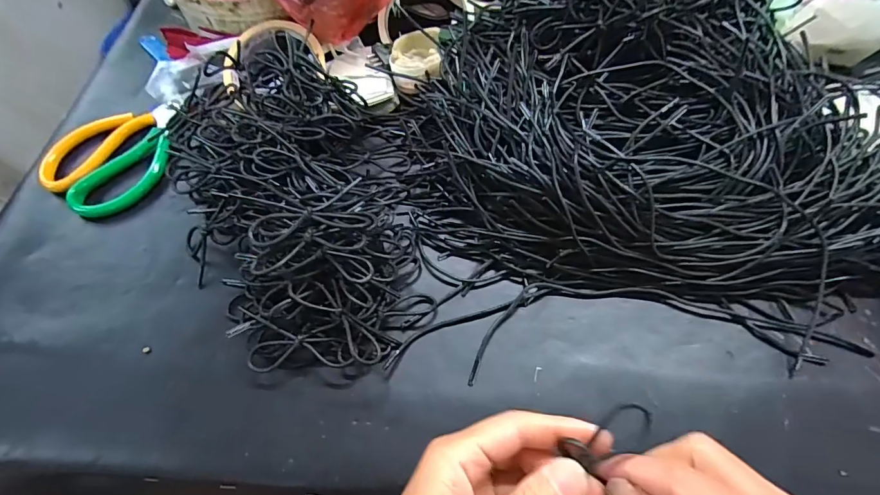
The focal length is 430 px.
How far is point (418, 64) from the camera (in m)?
0.363
